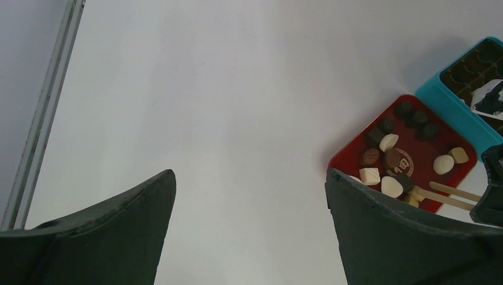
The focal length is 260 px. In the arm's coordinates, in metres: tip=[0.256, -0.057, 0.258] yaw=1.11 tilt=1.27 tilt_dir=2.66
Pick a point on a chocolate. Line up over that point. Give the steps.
Chocolate: pixel (369, 158)
Spot straight below the gripper: (238, 218)
Offset right in the picture ≈ 0.211 m
Offset up in the picture ≈ 0.094 m
Picture right, in the arm's axes = (cos(yaw), sin(yaw)) = (cos(1.11), sin(1.11)) = (0.445, 0.896)
Picture up, in the arm's axes = (-sin(yaw), cos(yaw)) = (-0.896, 0.445)
Move = offset right × picture right + offset up × picture up = 0.211 × (0.445, 0.896) + 0.094 × (-0.896, 0.445) = (0.010, 0.231) m
Goal = tip + move = (0.256, -0.057) + (0.010, 0.231) = (0.266, 0.174) m
Length of the move = √(0.010² + 0.231²) = 0.231 m
Already lined up (within 0.02 m)? 0.231 ≥ 0.02, so no
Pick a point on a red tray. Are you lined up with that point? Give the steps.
Red tray: pixel (420, 151)
Spot straight below the gripper: (238, 218)
Offset right in the picture ≈ 0.316 m
Offset up in the picture ≈ 0.113 m
Picture right, in the arm's axes = (cos(yaw), sin(yaw)) = (cos(1.11), sin(1.11)) = (0.445, 0.896)
Picture up, in the arm's axes = (-sin(yaw), cos(yaw)) = (-0.896, 0.445)
Move = offset right × picture right + offset up × picture up = 0.316 × (0.445, 0.896) + 0.113 × (-0.896, 0.445) = (0.039, 0.333) m
Goal = tip + move = (0.256, -0.057) + (0.039, 0.333) = (0.295, 0.276) m
Length of the move = √(0.039² + 0.333²) = 0.335 m
Lined up (within 0.02 m)? 0.335 ≥ 0.02, so no
